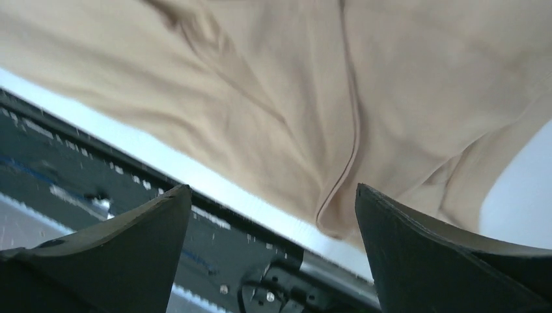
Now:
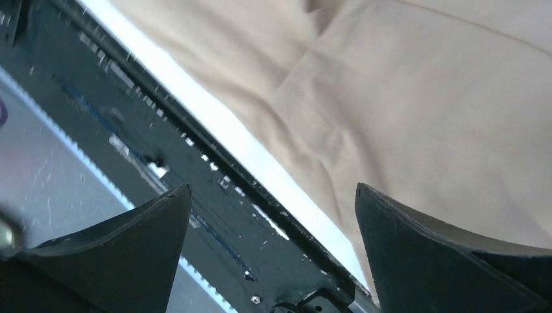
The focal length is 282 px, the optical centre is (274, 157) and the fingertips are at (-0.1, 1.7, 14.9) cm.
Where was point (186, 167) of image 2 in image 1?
[125, 193]
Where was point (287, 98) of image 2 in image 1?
[192, 107]
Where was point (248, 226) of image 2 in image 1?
[195, 228]
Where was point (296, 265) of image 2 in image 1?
[245, 249]
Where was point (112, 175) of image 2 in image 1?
[66, 222]
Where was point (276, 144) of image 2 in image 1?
[196, 150]
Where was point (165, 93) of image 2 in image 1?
[86, 134]
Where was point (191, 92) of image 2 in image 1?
[105, 126]
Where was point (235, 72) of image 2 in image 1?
[136, 98]
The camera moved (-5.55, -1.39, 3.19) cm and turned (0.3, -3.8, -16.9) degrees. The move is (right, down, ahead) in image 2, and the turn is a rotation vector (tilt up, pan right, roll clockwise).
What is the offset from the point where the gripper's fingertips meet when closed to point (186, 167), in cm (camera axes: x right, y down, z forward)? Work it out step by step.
In image 1: (125, 193)
Lens distortion: small
Corrected for the turn = (125, 193) rotated by (-0.3, 3.8, 16.9) degrees = (144, 153)
Disparity in x = 144 − 186 = -42 px
Pixels from centre = 144 − 274 = -130 px
Depth = (focal length × move right − pixels from centre × move ahead) ÷ disparity = (282 × (-5.55) − (-130) × 3.19) ÷ (-42) = (-1565.1 − (-414.7)) ÷ (-42) = -1150.4 ÷ (-42) = 27.4 cm
Right of the camera = (x − centre x) × depth ÷ focal length = (186 − 274) × 27.4 ÷ 282 = -8.6 cm
Down from the camera = (y − centre y) × depth ÷ focal length = (167 − 157) × 27.4 ÷ 282 = 1.0 cm
Offset = (right, down, depth) − fingertips = (-8.6, 1.0, 27.4) − (-0.1, 1.7, 14.9) = (-8.5, -0.7, 12.5) cm
Between the fingers? no
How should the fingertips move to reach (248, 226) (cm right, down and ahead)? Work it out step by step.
In image 1: (195, 228)
Lens distortion: small
Corrected for the turn = (195, 228) rotated by (-0.3, 3.8, 16.9) degrees = (197, 205)
Disparity in x = 197 − 248 = -51 px
Pixels from centre = 197 − 274 = -77 px
Depth = (focal length × move right − pixels from centre × move ahead) ÷ disparity = (282 × (-5.55) − (-77) × 3.19) ÷ (-51) = (-1565.1 − (-245.63)) ÷ (-51) = -1319.47 ÷ (-51) = 25.9 cm
Right of the camera = (x − centre x) × depth ÷ focal length = (248 − 274) × 25.9 ÷ 282 = -2.4 cm
Down from the camera = (y − centre y) × depth ÷ focal length = (226 − 157) × 25.9 ÷ 282 = 6.3 cm
Offset = (right, down, depth) − fingertips = (-2.4, 6.3, 25.9) − (-0.1, 1.7, 14.9) = (-2.3, 4.6, 11.0) cm
Between the fingers? no
